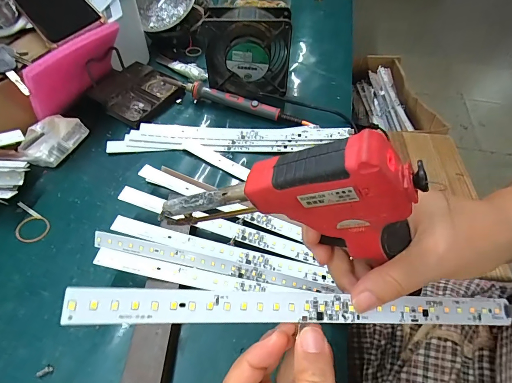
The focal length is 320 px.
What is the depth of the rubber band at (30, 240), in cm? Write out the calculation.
Opposite edges: (15, 229), (50, 229)
Physical size: about 3.9 cm
Size in pixels = 50 - 15 = 35 px
Distance from the camera = focal length * physical size / size in pixels = 320 * 3.9 / 35 = 35.7 cm
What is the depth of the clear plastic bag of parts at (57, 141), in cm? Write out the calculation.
Opposite edges: (29, 163), (78, 118)
Physical size: about 8.7 cm
Size in pixels = sqrt((78 - 29)^2 + (163 - 118)^2) = 67 px
Distance from the camera = focal length * physical size / size in pixels = 320 * 8.7 / 67 = 41.6 cm
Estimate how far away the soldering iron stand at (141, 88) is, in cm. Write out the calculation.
Opposite edges: (86, 63), (167, 108)
Physical size: about 13.8 cm
Size in pixels = sqrt((167 - 86)^2 + (108 - 63)^2) = 93 px
Distance from the camera = focal length * physical size / size in pixels = 320 * 13.8 / 93 = 47.5 cm
